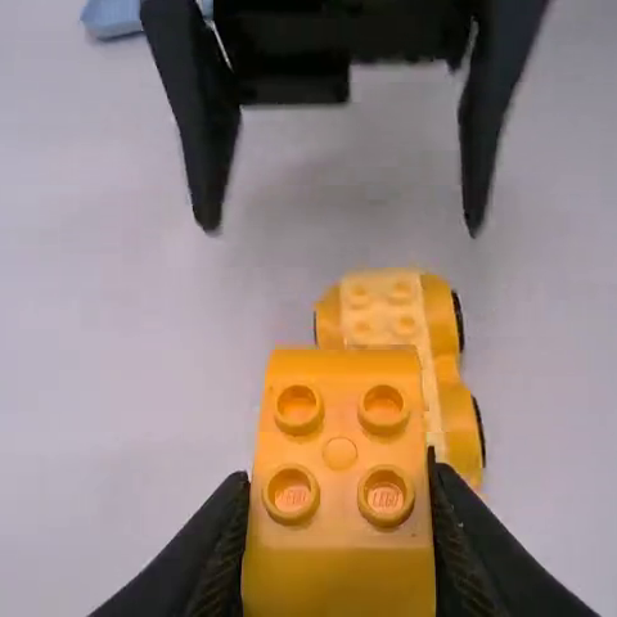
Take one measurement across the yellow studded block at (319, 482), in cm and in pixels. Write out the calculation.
Real size ≈ 3.1 cm
Edge pixels: (252, 482), (427, 482)
Apparent size = 427 - 252 = 175 px
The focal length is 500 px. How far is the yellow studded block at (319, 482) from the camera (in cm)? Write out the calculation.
Distance = focal length · real size / apparent size = 500 · 3.1 / 175 = 8.9 cm
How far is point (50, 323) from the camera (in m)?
0.271
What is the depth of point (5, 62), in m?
0.456
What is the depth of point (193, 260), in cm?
27.7
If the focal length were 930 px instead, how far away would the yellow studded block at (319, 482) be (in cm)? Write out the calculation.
Distance = focal length · real size / apparent size = 930 · 3.1 / 175 = 16.5 cm
